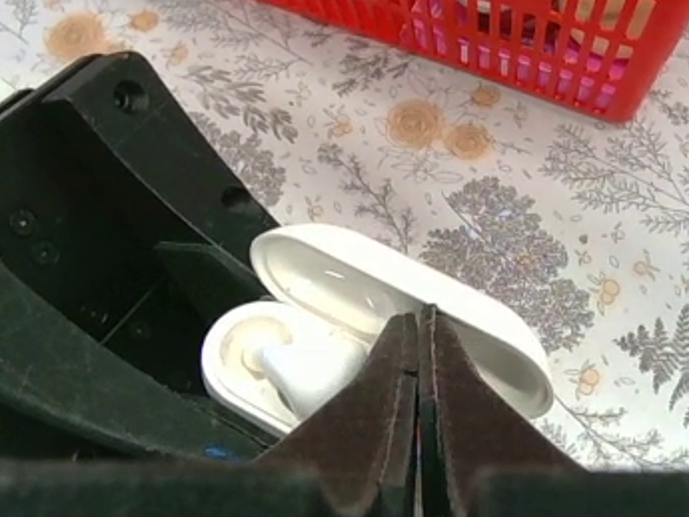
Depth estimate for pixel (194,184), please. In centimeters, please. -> 17.8 cm.
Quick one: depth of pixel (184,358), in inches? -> 7.8 in.
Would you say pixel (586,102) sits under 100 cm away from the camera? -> Yes.
